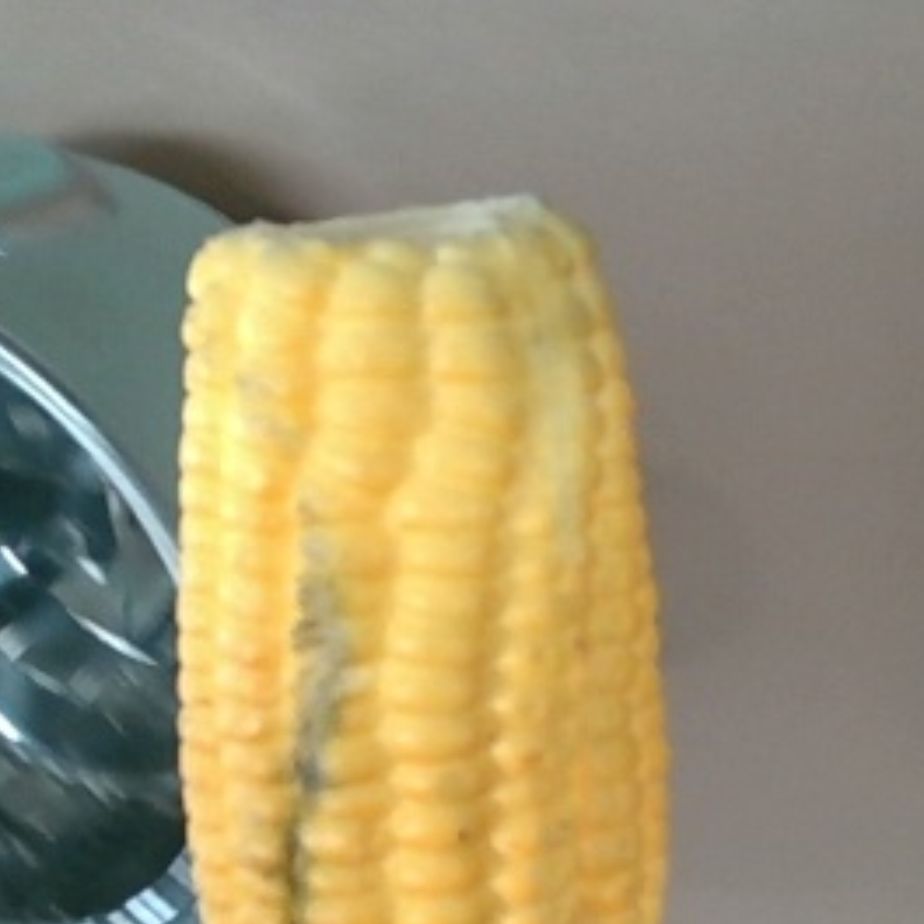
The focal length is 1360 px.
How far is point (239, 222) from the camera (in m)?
0.428
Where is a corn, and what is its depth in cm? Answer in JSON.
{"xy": [421, 715], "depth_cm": 11.1}
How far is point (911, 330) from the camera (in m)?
0.378
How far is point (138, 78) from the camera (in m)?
0.418
